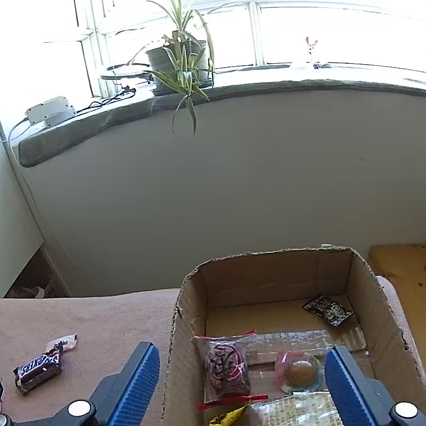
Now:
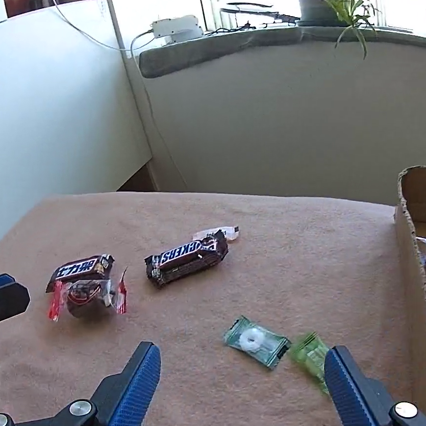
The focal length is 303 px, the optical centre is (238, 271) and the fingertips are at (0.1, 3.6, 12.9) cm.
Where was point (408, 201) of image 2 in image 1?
[210, 293]
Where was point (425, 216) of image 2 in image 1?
[234, 300]
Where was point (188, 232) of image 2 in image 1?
[43, 342]
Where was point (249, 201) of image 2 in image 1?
[90, 305]
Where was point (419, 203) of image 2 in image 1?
[224, 290]
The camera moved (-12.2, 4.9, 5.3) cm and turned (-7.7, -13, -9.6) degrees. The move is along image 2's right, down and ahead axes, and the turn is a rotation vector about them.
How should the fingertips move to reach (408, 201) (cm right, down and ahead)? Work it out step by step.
In image 1: (210, 293)
Lens distortion: too large to triangulate
Estimated depth ~ 25.8 cm
Right of the camera ~ 16.6 cm
Down from the camera ~ -6.8 cm
From the fingertips = (right, down, depth) - fingertips = (16.6, -6.8, 25.8) - (0.1, 3.6, 12.9) = (16.5, -10.4, 12.9) cm
Between the fingers? no
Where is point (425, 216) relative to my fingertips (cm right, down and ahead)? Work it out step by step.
In image 1: (234, 300)
Lens distortion: too large to triangulate
Estimated depth ~ 26.1 cm
Right of the camera ~ 18.8 cm
Down from the camera ~ -5.6 cm
From the fingertips = (right, down, depth) - fingertips = (18.8, -5.6, 26.1) - (0.1, 3.6, 12.9) = (18.7, -9.2, 13.2) cm
Between the fingers? no
